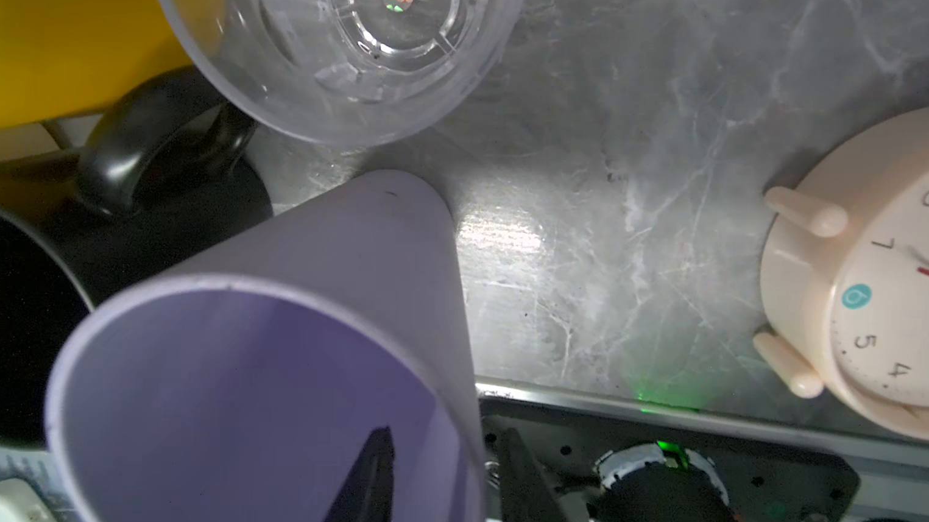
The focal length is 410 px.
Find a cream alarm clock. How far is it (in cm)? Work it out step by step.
Location: (893, 292)
Endpoints: (876, 124), (876, 423)
Apparent span = 423 - 124 = 299 px
Actual span ≈ 11.4 cm
Distance = focal length × actual span / apparent span = 410 × 11.4 / 299 = 15.6 cm
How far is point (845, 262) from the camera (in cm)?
14.9
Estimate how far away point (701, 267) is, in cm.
19.3
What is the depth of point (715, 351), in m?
0.206
